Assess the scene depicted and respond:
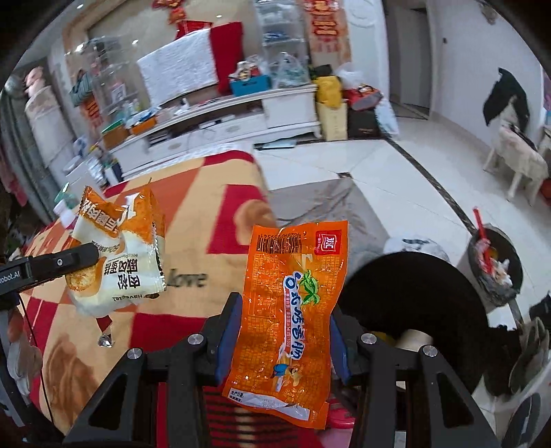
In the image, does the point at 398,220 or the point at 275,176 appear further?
the point at 275,176

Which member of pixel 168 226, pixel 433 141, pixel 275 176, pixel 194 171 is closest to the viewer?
pixel 168 226

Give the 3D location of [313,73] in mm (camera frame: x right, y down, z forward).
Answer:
(306, -1430, 1343)

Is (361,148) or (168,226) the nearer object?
(168,226)

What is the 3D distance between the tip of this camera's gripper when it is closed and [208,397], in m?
0.112

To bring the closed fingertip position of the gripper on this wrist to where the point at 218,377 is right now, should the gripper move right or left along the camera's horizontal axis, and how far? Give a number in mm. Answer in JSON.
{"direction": "left", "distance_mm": 22}

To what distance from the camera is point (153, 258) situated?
0.127 m

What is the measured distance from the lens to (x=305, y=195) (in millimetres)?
1125

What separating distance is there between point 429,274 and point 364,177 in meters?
1.113

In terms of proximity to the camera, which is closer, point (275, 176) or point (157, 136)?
point (275, 176)

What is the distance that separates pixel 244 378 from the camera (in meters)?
0.097

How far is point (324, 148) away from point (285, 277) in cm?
163.7

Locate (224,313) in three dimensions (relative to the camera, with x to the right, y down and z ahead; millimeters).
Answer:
(-24, 32, 94)

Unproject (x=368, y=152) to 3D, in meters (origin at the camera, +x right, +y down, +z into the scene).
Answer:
(0.692, -0.691, 1.397)

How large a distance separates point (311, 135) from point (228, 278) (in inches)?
70.56

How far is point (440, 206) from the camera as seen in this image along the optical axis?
92.4 centimetres

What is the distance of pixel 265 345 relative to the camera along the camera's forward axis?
4.15 inches

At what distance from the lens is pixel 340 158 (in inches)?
54.01

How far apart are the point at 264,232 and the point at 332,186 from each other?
111.1cm

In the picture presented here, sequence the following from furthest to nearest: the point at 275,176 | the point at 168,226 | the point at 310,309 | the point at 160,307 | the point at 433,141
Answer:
the point at 433,141 → the point at 275,176 → the point at 168,226 → the point at 160,307 → the point at 310,309

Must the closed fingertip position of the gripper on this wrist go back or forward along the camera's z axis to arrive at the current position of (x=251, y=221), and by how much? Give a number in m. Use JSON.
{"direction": "forward", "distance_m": 0.154}

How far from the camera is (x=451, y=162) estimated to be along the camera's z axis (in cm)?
122.7

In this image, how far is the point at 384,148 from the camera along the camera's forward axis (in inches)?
56.43

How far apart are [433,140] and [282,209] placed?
1856 mm

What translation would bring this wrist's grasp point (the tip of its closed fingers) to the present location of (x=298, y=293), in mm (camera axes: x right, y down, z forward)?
(11, -10, -16)

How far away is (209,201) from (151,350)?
23.5 cm

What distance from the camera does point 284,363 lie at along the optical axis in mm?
100
